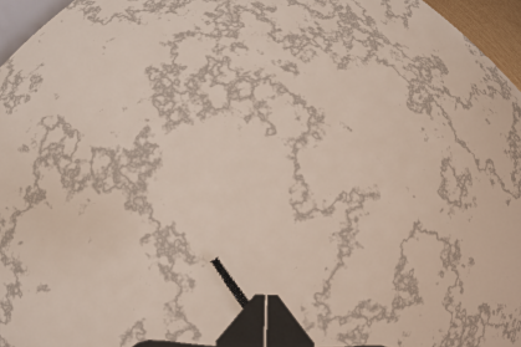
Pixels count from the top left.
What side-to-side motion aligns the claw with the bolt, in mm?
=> left: 26
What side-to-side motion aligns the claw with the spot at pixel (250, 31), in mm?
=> left: 18
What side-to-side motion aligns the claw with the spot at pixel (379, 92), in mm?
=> right: 111
